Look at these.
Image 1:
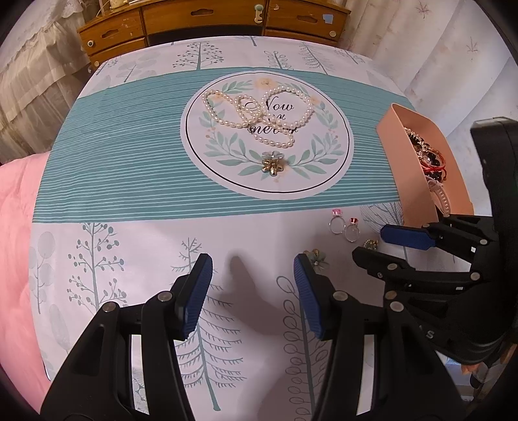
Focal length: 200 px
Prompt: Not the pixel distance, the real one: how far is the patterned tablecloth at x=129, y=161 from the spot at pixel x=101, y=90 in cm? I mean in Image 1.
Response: Around 20.8 centimeters

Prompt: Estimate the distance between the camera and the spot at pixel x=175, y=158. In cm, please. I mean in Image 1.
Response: Around 18.7 centimeters

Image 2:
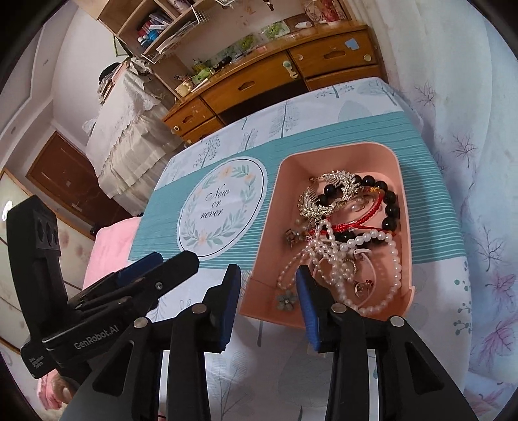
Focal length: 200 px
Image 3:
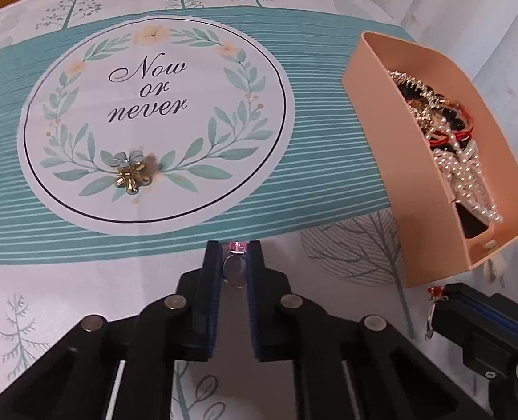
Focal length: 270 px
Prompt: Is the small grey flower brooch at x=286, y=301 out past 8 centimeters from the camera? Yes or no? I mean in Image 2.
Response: Yes

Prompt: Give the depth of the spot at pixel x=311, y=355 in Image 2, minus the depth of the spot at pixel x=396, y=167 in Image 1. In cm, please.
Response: -3.1 centimeters

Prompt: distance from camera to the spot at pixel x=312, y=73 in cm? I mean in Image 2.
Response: Around 67.6 centimeters

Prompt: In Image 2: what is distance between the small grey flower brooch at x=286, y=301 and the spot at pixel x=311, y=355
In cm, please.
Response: Around 6.6 centimeters

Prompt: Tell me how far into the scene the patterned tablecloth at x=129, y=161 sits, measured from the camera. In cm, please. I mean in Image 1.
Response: Around 18.2 centimeters

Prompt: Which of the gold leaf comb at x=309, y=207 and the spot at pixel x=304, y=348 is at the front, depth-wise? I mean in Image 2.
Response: The spot at pixel x=304, y=348

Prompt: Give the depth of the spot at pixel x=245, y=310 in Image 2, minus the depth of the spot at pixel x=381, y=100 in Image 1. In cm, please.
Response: -9.6 centimeters

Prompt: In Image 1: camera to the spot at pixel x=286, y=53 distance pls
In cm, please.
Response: Around 29.2 centimeters

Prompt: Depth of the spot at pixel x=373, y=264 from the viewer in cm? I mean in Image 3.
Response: Around 15.0 centimeters

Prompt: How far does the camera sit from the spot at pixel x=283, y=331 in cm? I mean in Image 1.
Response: Around 13.8 centimeters

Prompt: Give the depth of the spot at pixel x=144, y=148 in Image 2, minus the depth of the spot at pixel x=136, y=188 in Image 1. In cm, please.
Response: 95.6 centimeters

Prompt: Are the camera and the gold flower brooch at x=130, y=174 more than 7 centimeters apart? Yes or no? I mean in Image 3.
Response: Yes

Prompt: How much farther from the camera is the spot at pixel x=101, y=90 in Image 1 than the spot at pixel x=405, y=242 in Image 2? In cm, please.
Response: 8.3 centimeters

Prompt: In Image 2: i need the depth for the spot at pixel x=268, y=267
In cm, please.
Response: Around 20.1 centimeters

